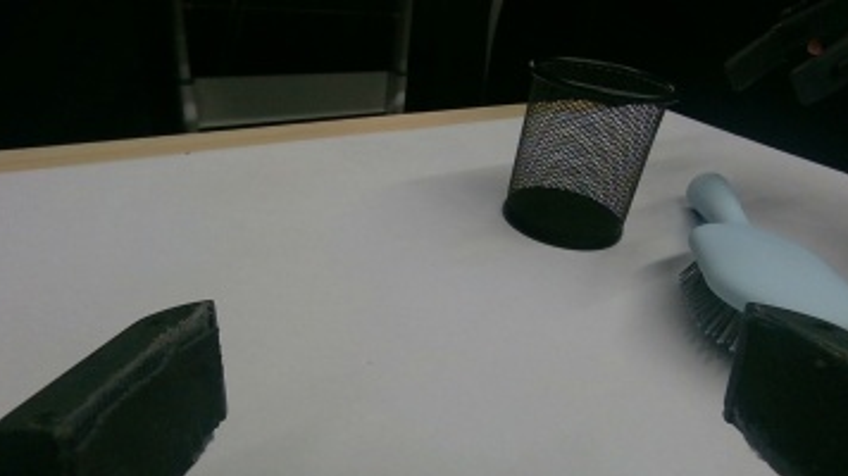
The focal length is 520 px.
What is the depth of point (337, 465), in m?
0.178
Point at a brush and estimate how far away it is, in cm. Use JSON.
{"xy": [753, 267], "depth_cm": 24.3}
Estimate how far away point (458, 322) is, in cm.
25.3
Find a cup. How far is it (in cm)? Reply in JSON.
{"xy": [599, 101], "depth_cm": 28.0}
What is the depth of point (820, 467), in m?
0.069
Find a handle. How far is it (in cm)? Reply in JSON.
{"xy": [713, 201], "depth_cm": 35.9}
